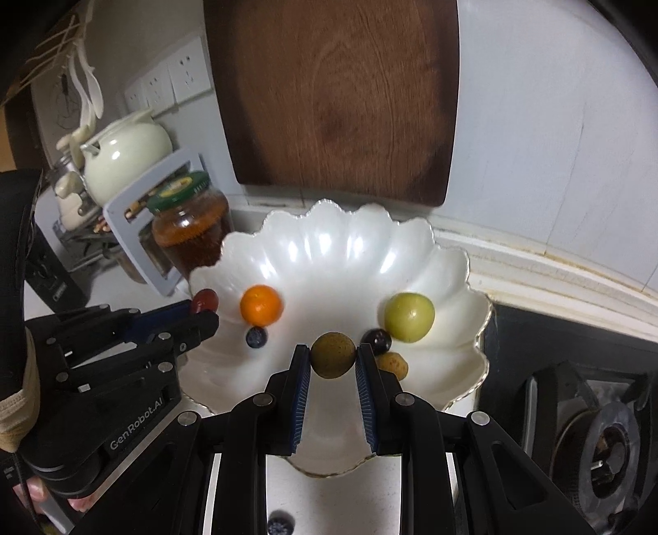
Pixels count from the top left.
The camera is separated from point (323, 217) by 12.0 in.
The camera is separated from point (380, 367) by 7.9 in.
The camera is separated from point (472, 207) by 10.0 in.
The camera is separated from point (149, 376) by 3.0 in.
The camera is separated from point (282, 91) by 8.0 in.
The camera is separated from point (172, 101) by 10.1 in.
